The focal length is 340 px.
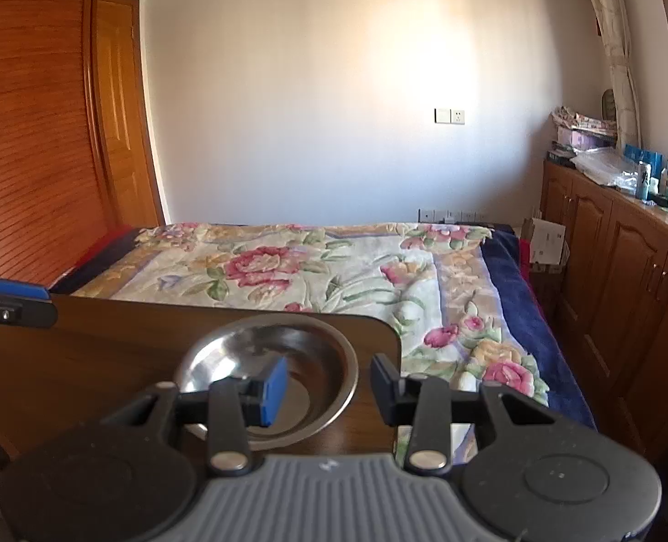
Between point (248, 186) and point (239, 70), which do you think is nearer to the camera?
point (239, 70)

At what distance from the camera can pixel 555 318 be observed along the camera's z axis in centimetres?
151.1

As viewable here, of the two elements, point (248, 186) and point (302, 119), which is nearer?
point (302, 119)

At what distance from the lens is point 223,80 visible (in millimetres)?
1798

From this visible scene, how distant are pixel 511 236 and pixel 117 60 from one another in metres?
2.418

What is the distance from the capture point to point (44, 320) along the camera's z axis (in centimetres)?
15.3

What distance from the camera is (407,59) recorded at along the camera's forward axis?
62.20 inches

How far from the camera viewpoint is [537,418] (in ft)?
0.220

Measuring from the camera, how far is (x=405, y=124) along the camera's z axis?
5.751 ft

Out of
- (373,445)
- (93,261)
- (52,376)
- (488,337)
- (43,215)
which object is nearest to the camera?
(373,445)

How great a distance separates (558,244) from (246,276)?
1487 millimetres

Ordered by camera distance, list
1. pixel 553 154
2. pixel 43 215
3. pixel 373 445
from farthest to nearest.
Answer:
pixel 553 154 > pixel 43 215 > pixel 373 445

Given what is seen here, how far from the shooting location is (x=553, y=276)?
4.824 feet

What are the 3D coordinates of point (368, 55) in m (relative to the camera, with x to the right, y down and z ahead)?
(0.193, -1.205, 1.611)

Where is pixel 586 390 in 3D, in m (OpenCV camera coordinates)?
(1.101, 0.505, 1.100)

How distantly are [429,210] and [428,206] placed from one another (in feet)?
0.094

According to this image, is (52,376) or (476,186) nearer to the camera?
(52,376)

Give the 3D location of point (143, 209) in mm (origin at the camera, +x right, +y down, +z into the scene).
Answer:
(-1311, -436, 2052)

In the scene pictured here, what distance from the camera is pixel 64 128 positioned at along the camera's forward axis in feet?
2.905

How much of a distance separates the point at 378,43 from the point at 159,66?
57.39 inches

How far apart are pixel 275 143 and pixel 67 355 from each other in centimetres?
186.3

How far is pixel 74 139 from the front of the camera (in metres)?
0.949

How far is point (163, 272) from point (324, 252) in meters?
0.562
